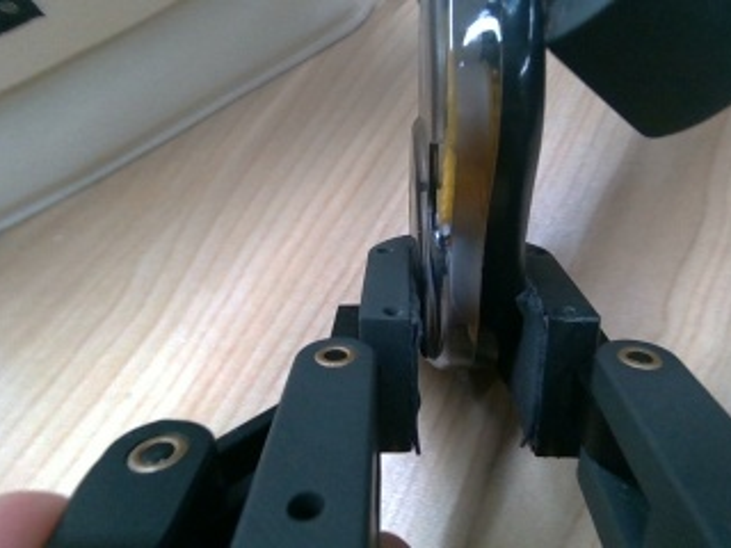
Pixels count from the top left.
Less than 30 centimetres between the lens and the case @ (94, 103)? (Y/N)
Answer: Y
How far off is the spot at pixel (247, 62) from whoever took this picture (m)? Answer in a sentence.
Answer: The estimated depth of the spot at pixel (247, 62) from the camera is 0.178 metres.
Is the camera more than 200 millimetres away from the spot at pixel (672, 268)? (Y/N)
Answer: N
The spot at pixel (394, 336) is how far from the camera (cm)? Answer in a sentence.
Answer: The camera sees the spot at pixel (394, 336) at a depth of 7.2 centimetres.
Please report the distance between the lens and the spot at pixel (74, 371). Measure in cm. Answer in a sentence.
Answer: From where the picture was taken, the spot at pixel (74, 371) is about 14.7 centimetres away.
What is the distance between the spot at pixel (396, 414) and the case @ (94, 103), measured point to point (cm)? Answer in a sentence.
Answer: The segment joining the spot at pixel (396, 414) and the case @ (94, 103) has a length of 14.7 centimetres.
